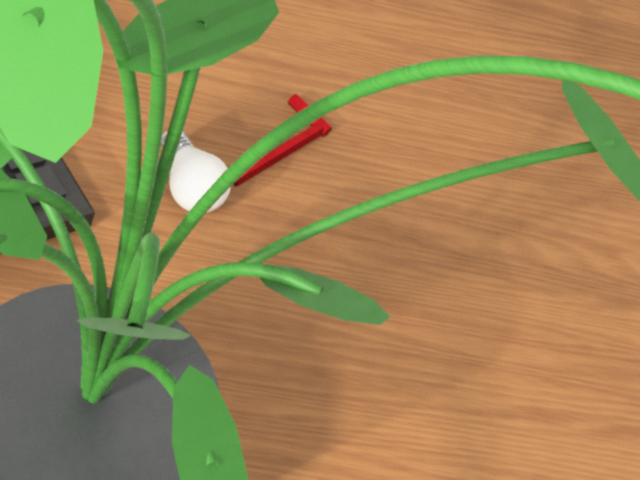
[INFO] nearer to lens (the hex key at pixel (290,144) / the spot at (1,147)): spot at (1,147)
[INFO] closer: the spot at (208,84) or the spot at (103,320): spot at (103,320)
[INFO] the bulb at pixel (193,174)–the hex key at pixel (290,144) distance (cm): 7
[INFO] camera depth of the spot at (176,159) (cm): 70
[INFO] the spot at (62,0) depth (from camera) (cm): 31
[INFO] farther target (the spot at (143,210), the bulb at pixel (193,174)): bulb at pixel (193,174)
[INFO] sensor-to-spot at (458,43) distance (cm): 82
